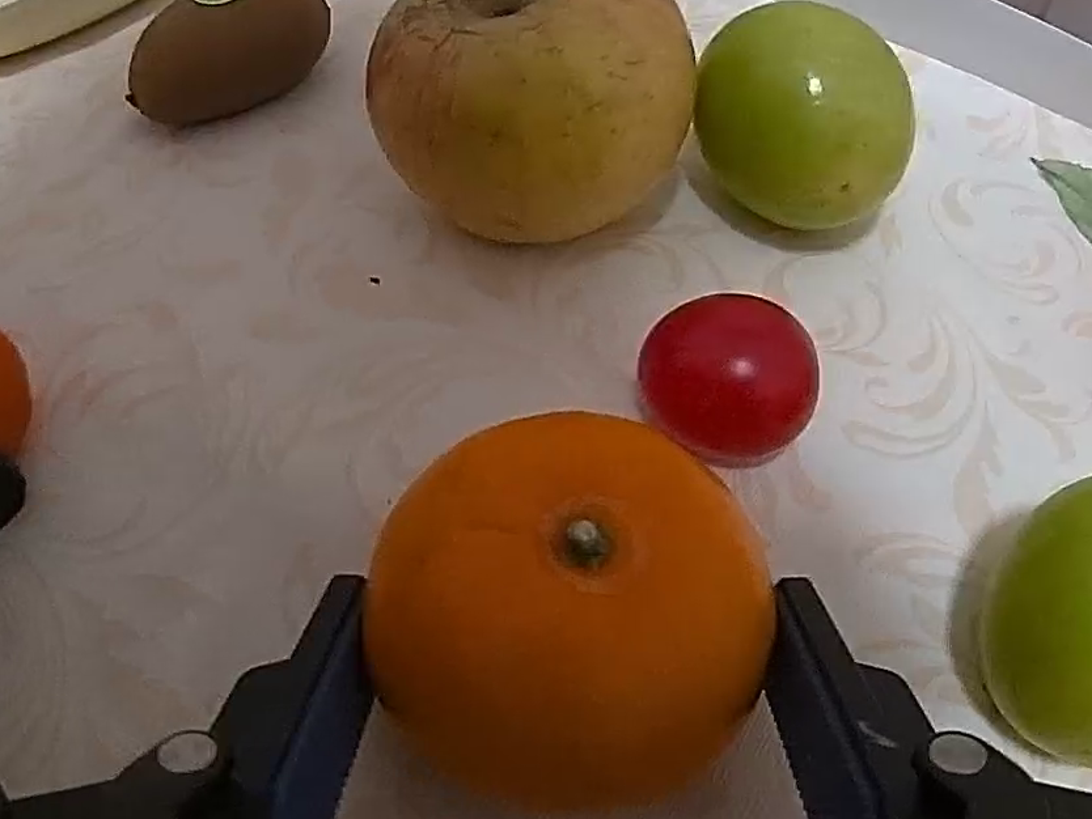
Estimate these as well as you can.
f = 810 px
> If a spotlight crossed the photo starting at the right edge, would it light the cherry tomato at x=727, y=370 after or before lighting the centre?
before
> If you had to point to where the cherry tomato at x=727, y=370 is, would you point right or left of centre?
right
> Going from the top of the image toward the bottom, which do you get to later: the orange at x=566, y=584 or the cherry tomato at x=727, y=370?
the orange
